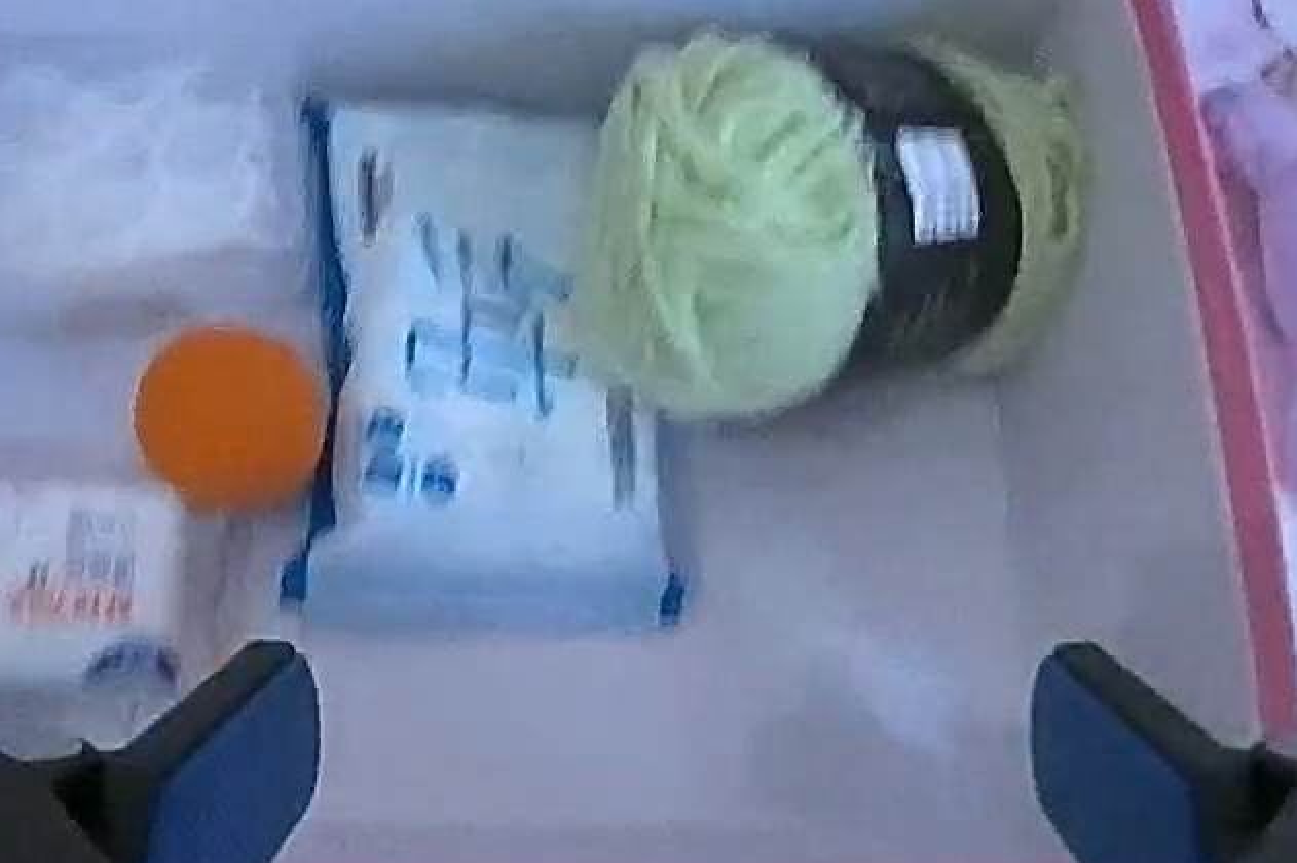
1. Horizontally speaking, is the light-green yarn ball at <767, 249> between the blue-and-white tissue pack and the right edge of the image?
yes
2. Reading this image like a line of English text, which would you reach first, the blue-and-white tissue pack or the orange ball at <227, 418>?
the orange ball
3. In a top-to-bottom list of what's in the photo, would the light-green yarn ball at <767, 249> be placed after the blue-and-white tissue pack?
no
